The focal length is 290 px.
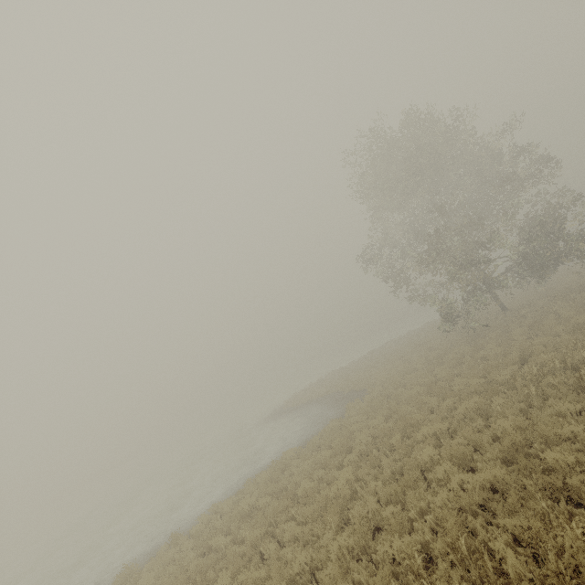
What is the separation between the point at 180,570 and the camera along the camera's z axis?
374 inches

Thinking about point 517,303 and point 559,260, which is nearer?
point 559,260

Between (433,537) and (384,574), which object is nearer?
(384,574)

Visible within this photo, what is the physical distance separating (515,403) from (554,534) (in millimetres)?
5700

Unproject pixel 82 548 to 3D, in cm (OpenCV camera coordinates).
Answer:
(-1332, 1628, 1858)

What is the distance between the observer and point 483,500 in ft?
21.3

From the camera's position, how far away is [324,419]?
66.9 feet

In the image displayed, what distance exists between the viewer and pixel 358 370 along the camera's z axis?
1193 inches

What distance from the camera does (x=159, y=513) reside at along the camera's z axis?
59.4 feet

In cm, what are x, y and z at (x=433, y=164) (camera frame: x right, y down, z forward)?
(986, -897, 2042)

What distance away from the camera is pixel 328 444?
14.0m

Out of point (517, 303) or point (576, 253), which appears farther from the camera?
point (517, 303)

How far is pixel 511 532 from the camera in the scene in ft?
18.2

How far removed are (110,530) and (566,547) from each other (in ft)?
83.1

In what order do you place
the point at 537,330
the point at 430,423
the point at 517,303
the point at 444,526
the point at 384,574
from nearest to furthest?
the point at 384,574 < the point at 444,526 < the point at 430,423 < the point at 537,330 < the point at 517,303

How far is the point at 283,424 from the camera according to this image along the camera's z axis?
82.1 ft

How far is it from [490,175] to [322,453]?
2299cm

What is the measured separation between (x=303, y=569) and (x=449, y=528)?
3.95 meters

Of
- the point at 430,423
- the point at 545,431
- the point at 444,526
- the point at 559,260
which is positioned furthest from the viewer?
the point at 559,260

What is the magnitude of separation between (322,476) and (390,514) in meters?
4.60
